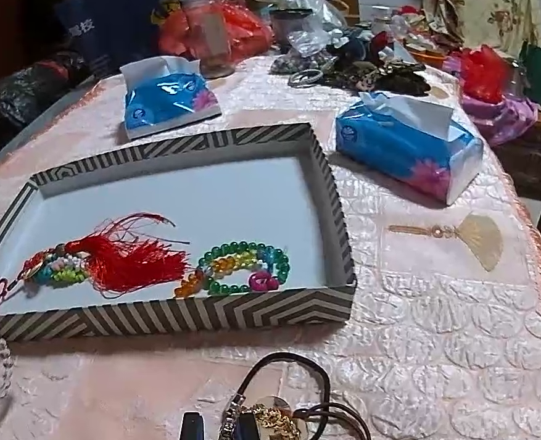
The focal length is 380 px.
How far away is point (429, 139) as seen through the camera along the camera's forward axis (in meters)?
0.329

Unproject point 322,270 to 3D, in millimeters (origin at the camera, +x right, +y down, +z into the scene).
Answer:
(38, 36, 276)

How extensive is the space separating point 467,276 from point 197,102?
401mm

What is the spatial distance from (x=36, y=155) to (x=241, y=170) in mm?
382

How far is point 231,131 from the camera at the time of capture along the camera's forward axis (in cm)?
39.5

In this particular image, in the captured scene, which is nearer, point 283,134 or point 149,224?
point 149,224

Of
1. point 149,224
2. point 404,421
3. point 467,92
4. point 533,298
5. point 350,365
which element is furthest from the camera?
point 467,92

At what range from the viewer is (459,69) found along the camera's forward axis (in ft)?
5.215

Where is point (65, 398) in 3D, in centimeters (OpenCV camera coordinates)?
(-13.7, 11.5, 20.6)

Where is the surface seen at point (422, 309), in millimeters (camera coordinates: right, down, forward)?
(107, 56, 245)

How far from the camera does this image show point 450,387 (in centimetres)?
19.8

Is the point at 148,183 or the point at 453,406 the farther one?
the point at 148,183

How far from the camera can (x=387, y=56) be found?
1.912ft

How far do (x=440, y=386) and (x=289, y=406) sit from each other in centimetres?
9.5

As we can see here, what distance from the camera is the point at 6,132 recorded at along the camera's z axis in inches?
30.73

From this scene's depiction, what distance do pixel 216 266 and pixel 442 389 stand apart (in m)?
0.182

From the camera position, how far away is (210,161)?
16.23 inches

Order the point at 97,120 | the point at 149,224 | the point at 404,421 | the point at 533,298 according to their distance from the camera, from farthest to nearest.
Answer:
the point at 97,120
the point at 149,224
the point at 533,298
the point at 404,421

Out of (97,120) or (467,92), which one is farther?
(467,92)

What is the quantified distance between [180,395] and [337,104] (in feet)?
1.486

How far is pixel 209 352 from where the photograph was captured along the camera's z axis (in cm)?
23.0

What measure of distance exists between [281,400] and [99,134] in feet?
1.658

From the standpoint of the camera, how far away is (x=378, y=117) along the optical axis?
370mm
